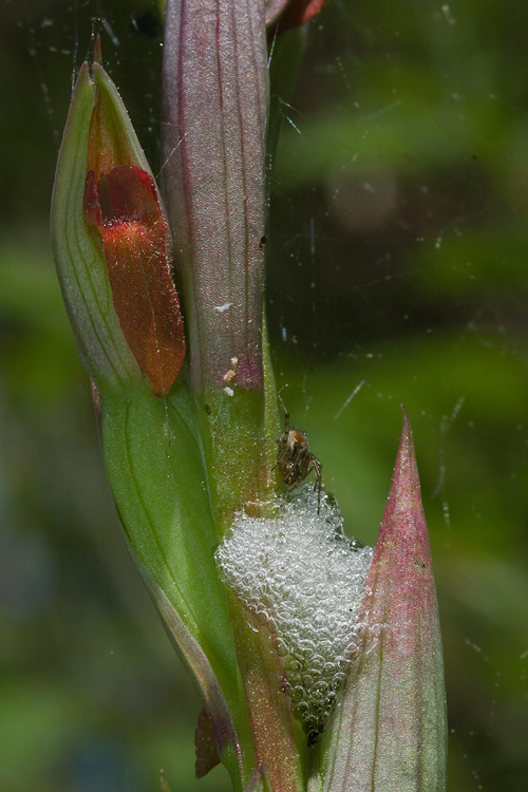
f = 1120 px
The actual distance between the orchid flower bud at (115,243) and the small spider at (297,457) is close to 0.02 metres.
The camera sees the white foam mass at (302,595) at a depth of 0.08 metres.
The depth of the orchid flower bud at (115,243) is 0.07 metres.
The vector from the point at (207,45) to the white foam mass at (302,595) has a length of 0.04 metres.
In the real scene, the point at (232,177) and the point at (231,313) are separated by 0.01 metres, point to point.
